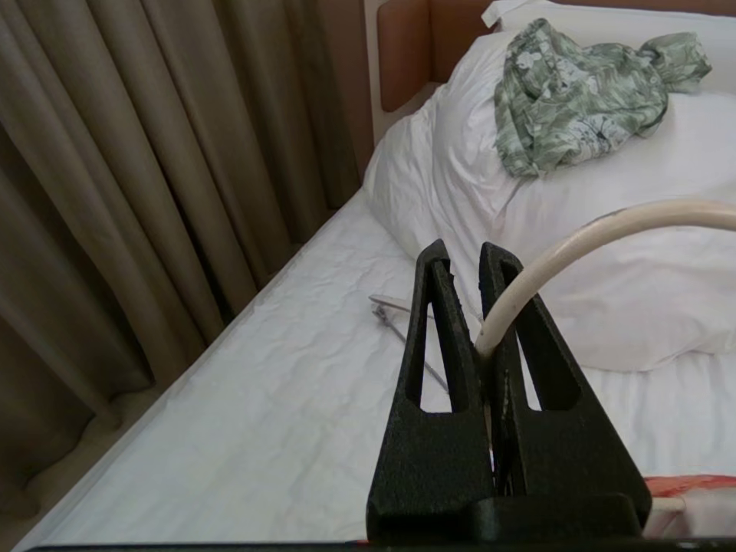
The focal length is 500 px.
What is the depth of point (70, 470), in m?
1.51
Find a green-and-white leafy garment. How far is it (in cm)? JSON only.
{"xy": [584, 92], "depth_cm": 91.0}
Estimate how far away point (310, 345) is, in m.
1.04
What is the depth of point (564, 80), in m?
0.93
